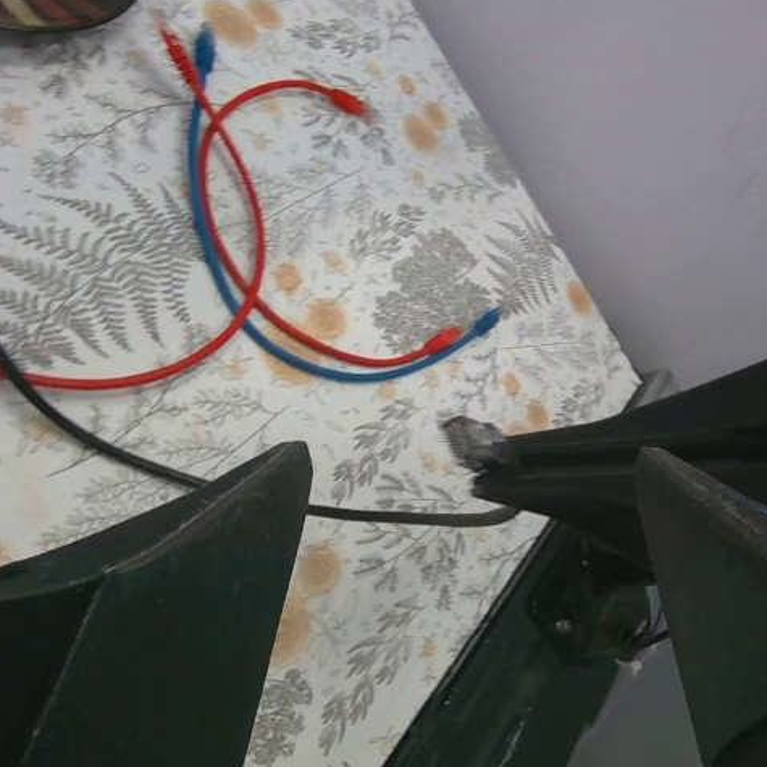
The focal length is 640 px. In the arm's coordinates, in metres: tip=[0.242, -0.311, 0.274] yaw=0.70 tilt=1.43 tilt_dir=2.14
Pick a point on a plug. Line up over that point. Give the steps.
Plug: at (443, 339)
Going straight down, the gripper lands at: (126, 598)
Offset right in the picture ≈ 0.178 m
Offset up in the picture ≈ 0.221 m
Picture right, in the arm's axes = (cos(yaw), sin(yaw)) = (cos(0.70), sin(0.70)) = (0.765, 0.644)
Picture up, in the arm's axes = (-sin(yaw), cos(yaw)) = (-0.644, 0.765)
Move = offset right * picture right + offset up * picture up = 0.178 * (0.765, 0.644) + 0.221 * (-0.644, 0.765) = (-0.006, 0.284) m
New position = tip + move = (0.242, -0.311) + (-0.006, 0.284) = (0.236, -0.027) m
Length of the move = sqrt((-0.006)^2 + 0.284^2) = 0.284 m
Already lined up (within 0.02 m)? 0.284 >= 0.02, so no
